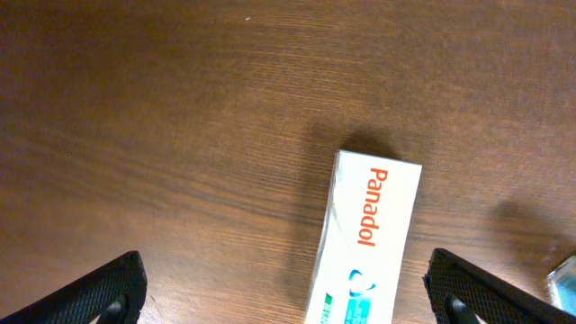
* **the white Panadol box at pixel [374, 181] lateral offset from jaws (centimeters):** right by 5.1
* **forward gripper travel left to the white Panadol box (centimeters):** 7.9
